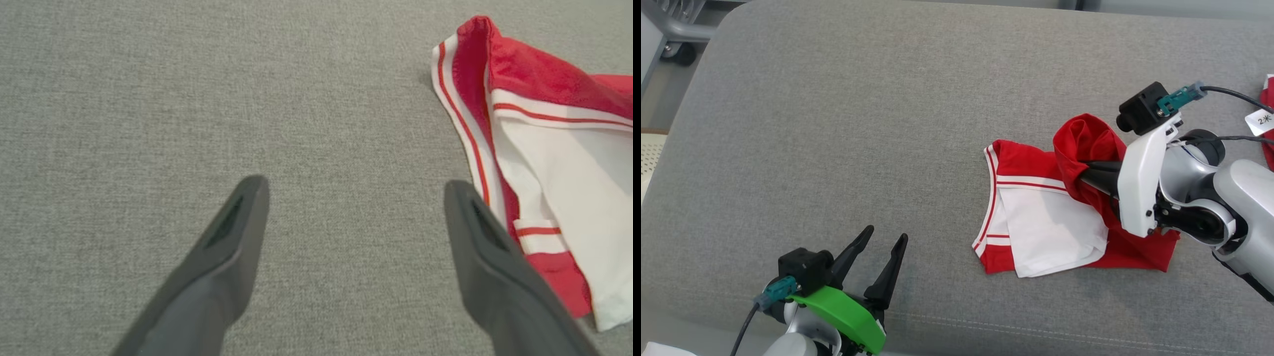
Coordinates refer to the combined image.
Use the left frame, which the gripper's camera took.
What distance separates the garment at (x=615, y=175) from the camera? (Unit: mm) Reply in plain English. Seen from the camera, the garment at (x=615, y=175) lies at a depth of 236 mm.
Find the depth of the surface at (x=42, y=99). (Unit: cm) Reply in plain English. The surface at (x=42, y=99) sits 19.3 cm from the camera.
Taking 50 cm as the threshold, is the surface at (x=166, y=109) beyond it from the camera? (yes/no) No.
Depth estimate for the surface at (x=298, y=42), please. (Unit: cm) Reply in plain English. The surface at (x=298, y=42) appears at a camera distance of 25.5 cm.
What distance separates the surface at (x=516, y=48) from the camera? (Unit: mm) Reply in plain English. From the lens, the surface at (x=516, y=48) is about 234 mm away.
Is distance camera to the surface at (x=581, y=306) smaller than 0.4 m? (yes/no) Yes.
